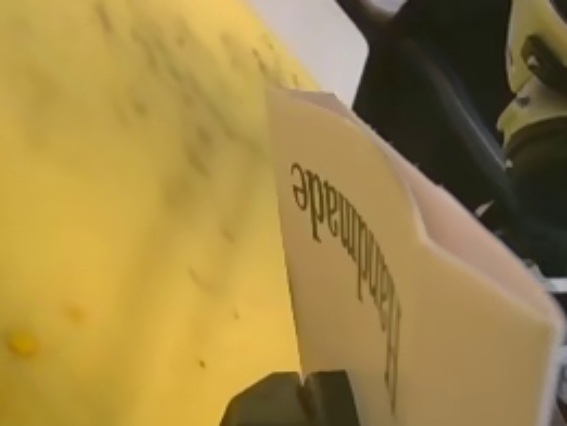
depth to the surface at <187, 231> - 23.9 cm
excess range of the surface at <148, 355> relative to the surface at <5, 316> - 2.8 cm
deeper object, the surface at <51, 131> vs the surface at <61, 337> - The surface at <51, 131>
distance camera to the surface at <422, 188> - 6.9 cm
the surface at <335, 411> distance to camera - 7.5 cm
